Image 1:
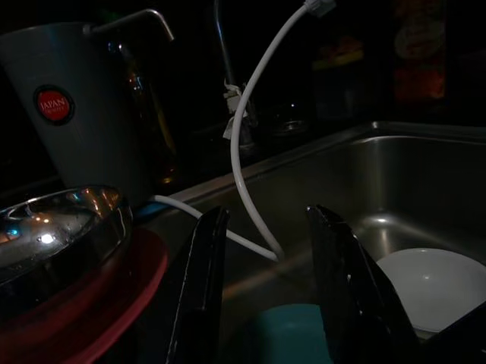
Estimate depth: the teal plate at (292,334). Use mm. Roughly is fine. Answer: 429
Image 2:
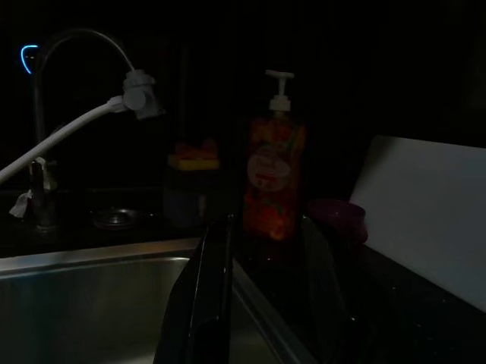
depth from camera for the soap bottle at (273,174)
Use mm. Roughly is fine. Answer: 490
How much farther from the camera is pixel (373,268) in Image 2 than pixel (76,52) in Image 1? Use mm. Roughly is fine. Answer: 106
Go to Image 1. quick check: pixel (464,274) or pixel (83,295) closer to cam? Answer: pixel (83,295)
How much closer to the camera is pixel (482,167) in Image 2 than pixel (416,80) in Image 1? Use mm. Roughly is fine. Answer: 149
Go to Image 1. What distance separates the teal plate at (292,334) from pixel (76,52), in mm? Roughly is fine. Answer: 453
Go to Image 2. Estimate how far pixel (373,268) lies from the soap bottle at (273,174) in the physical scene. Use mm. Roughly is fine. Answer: 207
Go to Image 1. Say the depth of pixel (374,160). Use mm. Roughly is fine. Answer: 578
